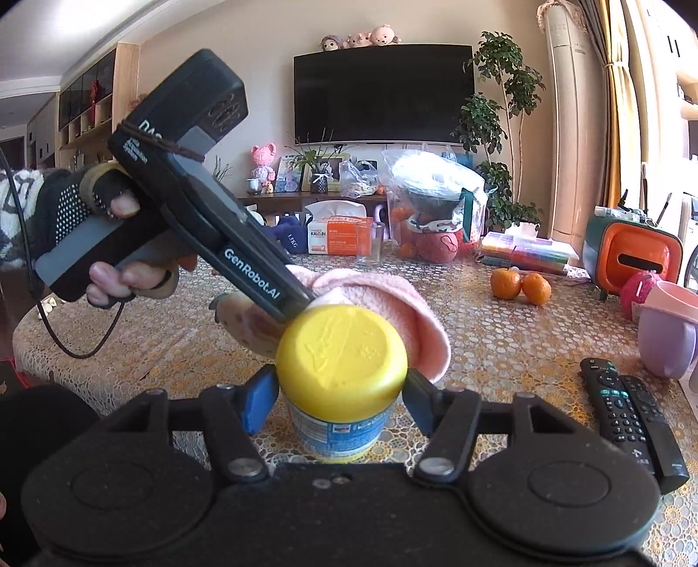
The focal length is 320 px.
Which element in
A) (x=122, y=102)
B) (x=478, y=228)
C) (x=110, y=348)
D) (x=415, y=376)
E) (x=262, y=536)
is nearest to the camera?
(x=262, y=536)

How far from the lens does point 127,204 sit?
0.459ft

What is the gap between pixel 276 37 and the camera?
5.884 ft

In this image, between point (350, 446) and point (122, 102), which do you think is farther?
point (122, 102)

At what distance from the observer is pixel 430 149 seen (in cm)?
176.3

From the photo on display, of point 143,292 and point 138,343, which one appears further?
point 138,343

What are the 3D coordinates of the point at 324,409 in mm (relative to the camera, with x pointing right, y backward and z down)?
(-7, -112, 40)

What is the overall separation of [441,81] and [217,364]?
195.5cm

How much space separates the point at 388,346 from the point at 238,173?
100.51 inches

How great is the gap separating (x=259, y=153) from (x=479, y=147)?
1.50 m

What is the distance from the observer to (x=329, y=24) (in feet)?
5.41

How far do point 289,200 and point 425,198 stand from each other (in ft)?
5.39

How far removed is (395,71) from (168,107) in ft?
6.62

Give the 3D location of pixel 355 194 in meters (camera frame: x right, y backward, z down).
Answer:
(0.072, -1.767, -0.580)

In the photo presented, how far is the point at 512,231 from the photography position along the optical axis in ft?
4.99

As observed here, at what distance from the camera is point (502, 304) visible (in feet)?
1.43

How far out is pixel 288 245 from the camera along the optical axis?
67.3 centimetres

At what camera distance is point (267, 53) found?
1.87 meters

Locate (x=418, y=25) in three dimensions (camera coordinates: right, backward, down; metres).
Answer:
(0.476, -1.470, -1.710)

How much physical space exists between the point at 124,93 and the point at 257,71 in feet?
5.27

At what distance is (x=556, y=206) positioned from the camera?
1.44m

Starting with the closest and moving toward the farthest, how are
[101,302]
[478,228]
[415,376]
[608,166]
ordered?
[415,376]
[101,302]
[478,228]
[608,166]

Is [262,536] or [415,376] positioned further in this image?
[415,376]
